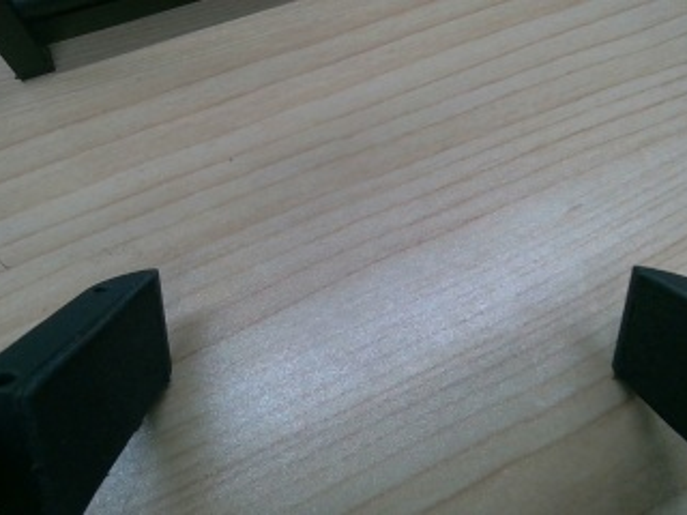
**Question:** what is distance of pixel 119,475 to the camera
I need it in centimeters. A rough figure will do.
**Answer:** about 9 cm

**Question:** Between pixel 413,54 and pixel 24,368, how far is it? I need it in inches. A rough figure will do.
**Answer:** about 5 in

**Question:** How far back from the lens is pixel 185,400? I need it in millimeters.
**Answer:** about 95 mm

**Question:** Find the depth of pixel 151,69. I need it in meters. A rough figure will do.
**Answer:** about 0.14 m

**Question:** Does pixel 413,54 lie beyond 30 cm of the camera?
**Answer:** no

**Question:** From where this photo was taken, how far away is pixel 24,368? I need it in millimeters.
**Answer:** about 56 mm

